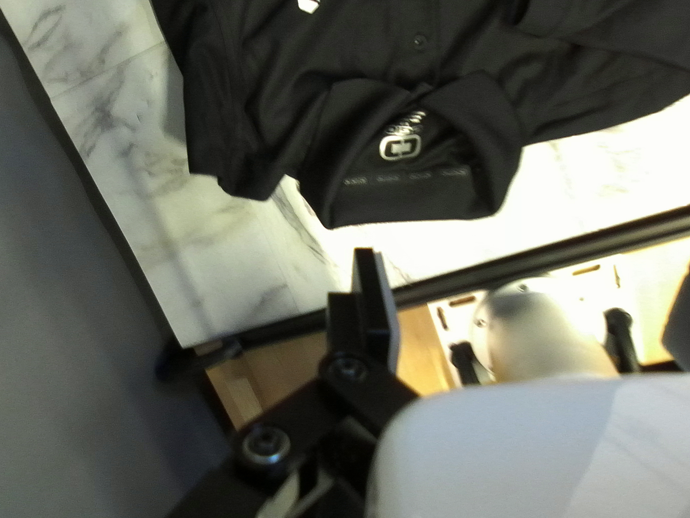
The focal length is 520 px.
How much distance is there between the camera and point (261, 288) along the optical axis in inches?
22.33

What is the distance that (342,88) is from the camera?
45.9 centimetres

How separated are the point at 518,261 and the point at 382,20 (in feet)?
0.835

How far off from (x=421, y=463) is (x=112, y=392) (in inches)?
21.04

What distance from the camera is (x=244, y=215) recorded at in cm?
53.9

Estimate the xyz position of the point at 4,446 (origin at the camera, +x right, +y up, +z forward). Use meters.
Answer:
(-0.277, -0.152, 0.398)

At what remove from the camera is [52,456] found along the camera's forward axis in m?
0.437

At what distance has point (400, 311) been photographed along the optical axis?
1.796 ft

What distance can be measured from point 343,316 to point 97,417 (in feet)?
1.541

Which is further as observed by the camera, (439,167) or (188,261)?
(188,261)

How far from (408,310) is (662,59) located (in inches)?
12.00

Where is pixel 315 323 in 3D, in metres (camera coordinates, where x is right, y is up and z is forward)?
(-0.033, -0.071, 0.564)

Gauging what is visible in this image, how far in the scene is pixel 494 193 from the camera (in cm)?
46.2

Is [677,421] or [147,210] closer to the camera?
[677,421]

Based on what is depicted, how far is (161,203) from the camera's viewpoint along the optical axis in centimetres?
54.5

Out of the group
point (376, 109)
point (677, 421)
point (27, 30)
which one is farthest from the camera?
point (27, 30)

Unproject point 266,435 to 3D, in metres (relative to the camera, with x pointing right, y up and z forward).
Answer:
(-0.014, -0.031, 0.091)

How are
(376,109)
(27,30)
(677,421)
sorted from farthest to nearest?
(27,30)
(376,109)
(677,421)

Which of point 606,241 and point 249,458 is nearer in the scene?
point 249,458

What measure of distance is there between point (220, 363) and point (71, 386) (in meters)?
0.154

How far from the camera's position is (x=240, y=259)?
558mm

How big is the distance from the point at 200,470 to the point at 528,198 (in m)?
0.489

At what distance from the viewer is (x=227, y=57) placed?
0.460 metres
